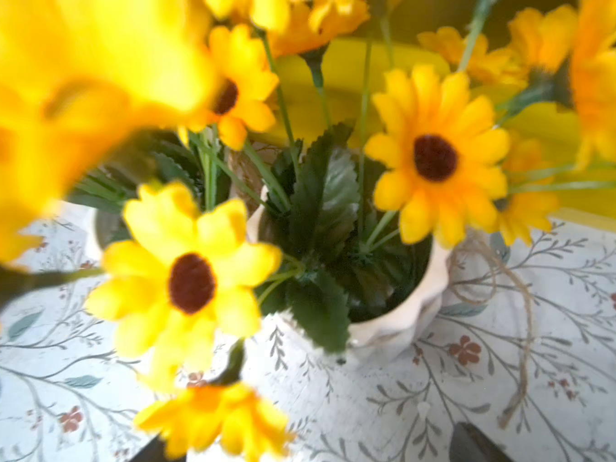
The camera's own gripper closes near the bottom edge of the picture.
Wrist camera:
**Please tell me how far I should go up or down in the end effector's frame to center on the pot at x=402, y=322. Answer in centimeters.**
up 2.2

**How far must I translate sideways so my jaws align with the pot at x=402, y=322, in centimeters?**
right 2.7

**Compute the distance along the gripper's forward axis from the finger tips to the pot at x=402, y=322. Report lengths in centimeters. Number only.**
2.8

